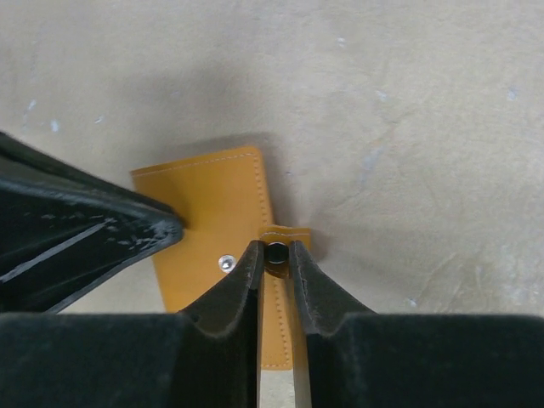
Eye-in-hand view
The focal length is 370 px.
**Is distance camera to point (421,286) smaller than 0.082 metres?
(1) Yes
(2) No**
2

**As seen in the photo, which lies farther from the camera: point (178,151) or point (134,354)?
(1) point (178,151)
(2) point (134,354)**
1

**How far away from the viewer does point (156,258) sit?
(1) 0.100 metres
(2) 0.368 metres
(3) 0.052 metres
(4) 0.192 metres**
4

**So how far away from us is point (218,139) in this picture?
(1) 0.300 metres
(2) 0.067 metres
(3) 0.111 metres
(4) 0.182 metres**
4

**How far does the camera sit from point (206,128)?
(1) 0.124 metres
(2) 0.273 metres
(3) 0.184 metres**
3

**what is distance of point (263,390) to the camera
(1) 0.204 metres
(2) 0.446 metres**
1

